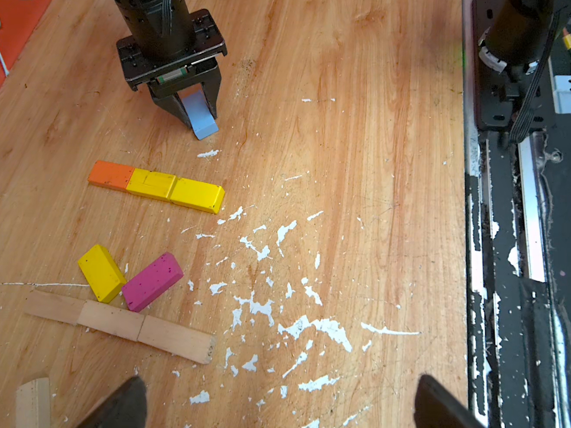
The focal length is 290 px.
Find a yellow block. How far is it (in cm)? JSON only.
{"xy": [102, 272], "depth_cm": 32.5}
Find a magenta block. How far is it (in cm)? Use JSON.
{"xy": [159, 275], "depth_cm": 31.0}
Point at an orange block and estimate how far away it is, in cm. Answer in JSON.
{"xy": [110, 174], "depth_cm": 37.2}
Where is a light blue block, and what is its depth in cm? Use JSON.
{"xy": [203, 123], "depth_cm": 36.9}
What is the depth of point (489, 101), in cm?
32.3
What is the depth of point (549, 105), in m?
0.31
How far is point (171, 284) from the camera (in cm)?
31.9
